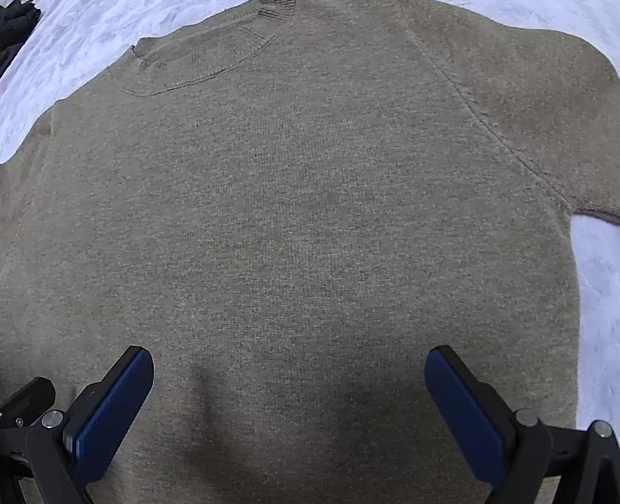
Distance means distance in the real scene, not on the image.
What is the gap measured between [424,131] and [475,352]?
11.5cm

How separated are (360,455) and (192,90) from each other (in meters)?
0.240

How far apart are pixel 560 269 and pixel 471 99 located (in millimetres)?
107

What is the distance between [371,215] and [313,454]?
11.3 cm

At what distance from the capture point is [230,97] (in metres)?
0.188

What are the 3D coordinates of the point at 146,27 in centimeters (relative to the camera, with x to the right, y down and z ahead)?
(-16.0, -22.8, 23.5)

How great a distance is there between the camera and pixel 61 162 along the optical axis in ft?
0.679

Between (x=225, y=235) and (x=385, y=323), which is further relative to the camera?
(x=225, y=235)

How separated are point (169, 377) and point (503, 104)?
239 millimetres

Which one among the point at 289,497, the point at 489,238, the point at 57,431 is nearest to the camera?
the point at 57,431

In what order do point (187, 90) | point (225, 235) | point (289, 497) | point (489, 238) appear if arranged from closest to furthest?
point (289, 497) < point (489, 238) < point (225, 235) < point (187, 90)

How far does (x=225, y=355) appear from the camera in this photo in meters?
0.141

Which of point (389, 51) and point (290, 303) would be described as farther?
point (389, 51)

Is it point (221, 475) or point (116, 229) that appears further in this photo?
point (116, 229)

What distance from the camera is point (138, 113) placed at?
202 millimetres

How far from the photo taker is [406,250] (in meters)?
0.144

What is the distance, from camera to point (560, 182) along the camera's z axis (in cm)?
13.6

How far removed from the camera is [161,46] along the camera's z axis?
21.8 centimetres

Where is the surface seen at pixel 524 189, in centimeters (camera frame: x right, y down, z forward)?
(11.3, -3.3, 14.0)

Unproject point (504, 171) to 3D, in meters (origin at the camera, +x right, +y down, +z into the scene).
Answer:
(0.104, -0.043, 0.145)

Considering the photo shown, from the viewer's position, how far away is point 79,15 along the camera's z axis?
0.948 feet

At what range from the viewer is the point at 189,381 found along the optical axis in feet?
0.458

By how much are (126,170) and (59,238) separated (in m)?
0.074
